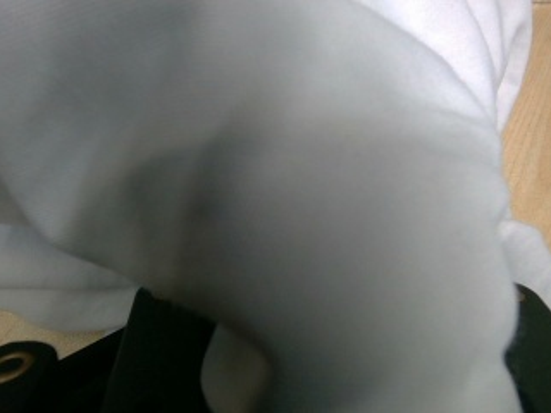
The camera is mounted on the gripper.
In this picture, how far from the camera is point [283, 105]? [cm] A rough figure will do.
6 centimetres
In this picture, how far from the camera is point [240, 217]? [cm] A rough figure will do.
6 centimetres
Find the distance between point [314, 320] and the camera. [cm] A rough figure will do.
6 centimetres
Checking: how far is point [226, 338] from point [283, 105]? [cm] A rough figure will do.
4 centimetres
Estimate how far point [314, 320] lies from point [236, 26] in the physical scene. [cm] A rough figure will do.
5 centimetres
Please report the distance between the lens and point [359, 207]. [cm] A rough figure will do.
6 centimetres
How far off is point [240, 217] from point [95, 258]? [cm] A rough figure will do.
4 centimetres
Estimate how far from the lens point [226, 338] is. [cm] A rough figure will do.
7 centimetres
